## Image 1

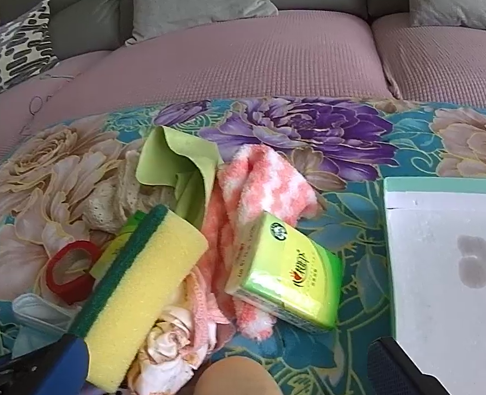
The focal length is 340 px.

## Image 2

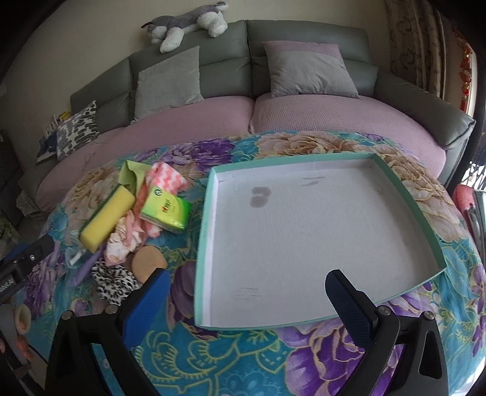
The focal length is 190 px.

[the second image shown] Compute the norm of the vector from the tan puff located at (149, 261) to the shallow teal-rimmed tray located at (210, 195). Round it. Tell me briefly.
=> approx 12 cm
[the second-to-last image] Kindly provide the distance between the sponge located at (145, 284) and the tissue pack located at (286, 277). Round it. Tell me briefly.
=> About 7 cm apart.
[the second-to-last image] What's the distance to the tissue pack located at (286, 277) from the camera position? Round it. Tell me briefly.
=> 17 cm.
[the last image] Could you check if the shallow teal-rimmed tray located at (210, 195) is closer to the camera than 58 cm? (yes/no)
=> yes
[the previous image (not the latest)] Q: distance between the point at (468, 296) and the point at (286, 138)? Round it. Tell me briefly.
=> Around 22 cm, point to point.
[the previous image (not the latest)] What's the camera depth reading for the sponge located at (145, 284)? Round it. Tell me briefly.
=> The camera is 14 cm from the sponge located at (145, 284).
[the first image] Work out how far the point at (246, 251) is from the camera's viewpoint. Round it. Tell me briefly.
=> Somewhere near 17 cm.
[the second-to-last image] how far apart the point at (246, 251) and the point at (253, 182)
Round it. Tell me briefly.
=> Approximately 6 cm.
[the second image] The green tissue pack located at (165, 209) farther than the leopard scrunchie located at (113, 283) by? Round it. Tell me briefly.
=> 6 cm more distance.
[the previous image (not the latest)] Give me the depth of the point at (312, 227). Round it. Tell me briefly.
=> About 24 cm from the camera.
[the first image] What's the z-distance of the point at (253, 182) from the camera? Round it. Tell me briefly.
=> I'd estimate 21 cm.
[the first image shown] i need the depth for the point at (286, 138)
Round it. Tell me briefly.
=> Approximately 33 cm.
